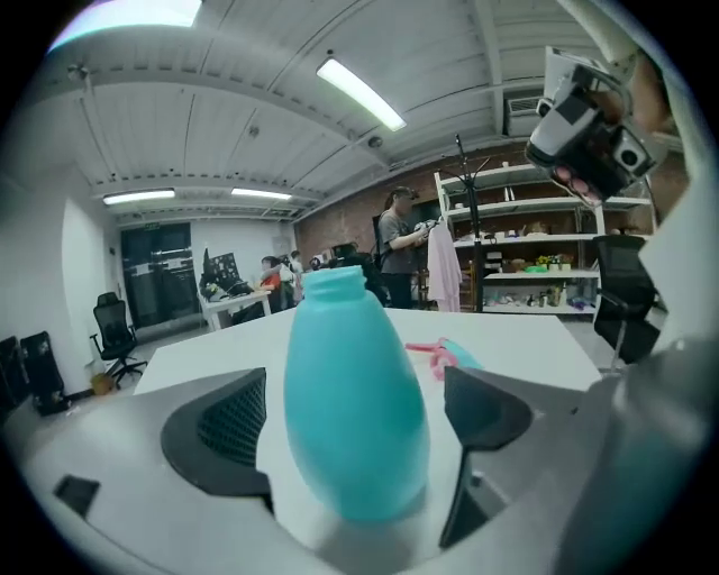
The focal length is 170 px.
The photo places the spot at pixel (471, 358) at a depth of 0.18 metres.
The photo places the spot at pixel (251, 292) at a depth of 1.57 metres.
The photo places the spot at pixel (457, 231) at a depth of 2.36 metres.
